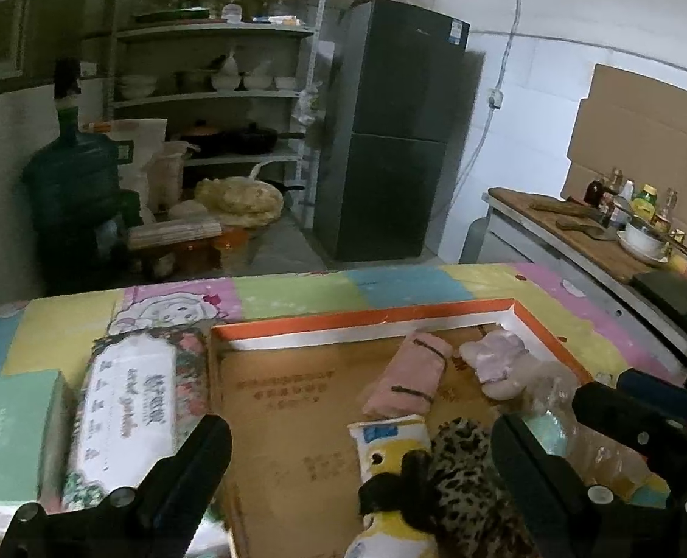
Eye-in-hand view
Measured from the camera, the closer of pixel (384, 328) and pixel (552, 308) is pixel (384, 328).
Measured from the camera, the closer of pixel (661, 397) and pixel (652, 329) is pixel (661, 397).
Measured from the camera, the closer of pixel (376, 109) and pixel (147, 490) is pixel (147, 490).
